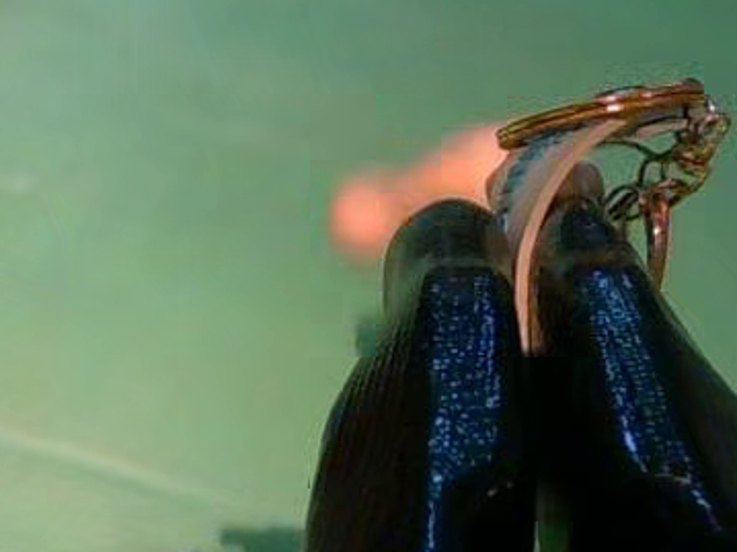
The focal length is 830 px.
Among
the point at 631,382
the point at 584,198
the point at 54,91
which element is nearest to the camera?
the point at 631,382

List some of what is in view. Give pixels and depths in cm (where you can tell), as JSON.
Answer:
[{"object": "green table", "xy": [196, 9], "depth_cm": 26.5}, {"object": "gold metal ring", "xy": [614, 105]}]

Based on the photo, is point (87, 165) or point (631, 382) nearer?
point (631, 382)

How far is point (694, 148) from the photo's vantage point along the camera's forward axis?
10.9cm

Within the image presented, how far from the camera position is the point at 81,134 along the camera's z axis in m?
0.231

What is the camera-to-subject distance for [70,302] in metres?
0.206

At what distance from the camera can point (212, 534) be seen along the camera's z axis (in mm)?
186

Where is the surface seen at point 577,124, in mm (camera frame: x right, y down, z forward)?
(25, -18, 97)

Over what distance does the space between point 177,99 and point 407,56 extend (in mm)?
79

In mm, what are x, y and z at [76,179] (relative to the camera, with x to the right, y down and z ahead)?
(-76, -26, 224)

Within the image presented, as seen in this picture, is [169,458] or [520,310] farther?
[169,458]

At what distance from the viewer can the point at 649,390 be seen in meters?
0.062

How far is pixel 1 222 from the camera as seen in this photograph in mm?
213

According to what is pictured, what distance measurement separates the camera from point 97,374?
19.9 centimetres

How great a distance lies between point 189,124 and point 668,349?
0.197 metres

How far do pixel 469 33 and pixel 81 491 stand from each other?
193 mm

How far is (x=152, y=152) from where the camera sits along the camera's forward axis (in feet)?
0.765

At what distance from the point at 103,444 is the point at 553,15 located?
0.220 metres
